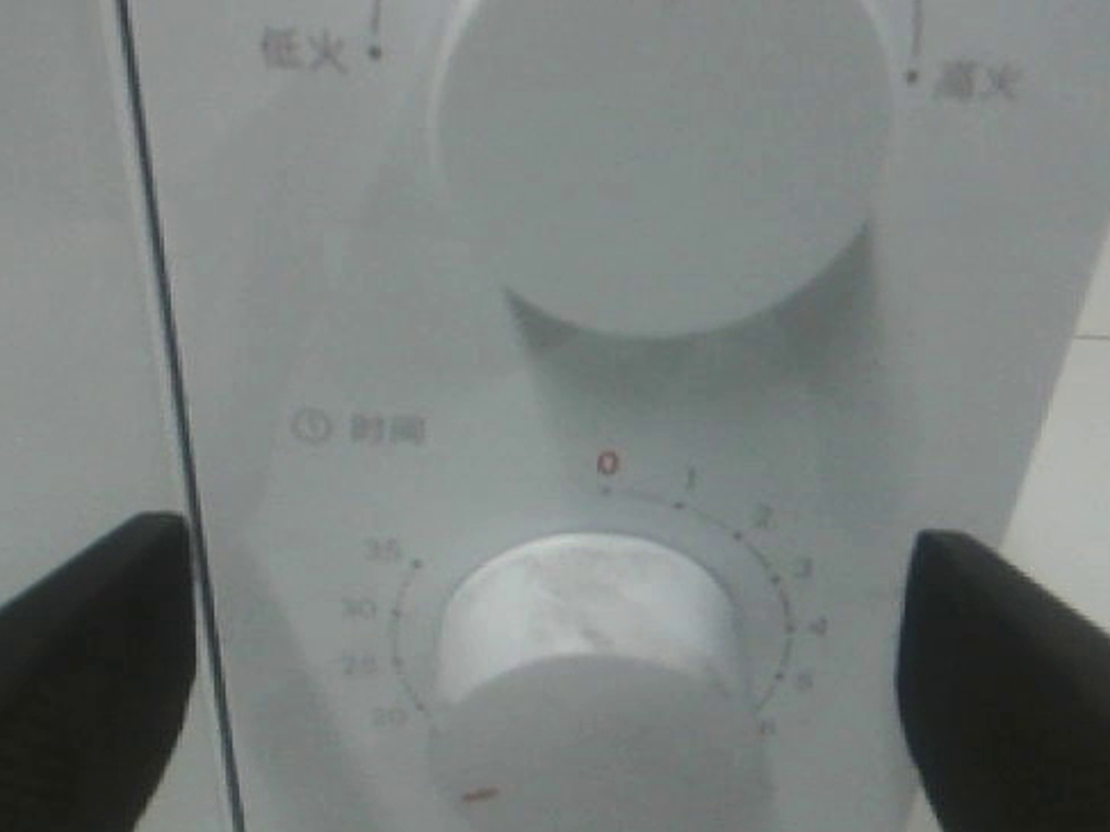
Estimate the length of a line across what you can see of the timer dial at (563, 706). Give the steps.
Physical size: about 3.6 cm
Edge pixels: (434, 706), (757, 706)
Apparent size = 757 - 434 = 323 px
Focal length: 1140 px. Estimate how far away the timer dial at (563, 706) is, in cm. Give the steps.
Distance = focal length * physical size / apparent size = 1140 * 3.6 / 323 = 12.7 cm
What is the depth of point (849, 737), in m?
0.150
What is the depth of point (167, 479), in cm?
12.8
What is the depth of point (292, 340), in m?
0.118
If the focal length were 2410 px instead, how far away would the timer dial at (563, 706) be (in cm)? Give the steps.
Distance = focal length * physical size / apparent size = 2410 * 3.6 / 323 = 26.9 cm
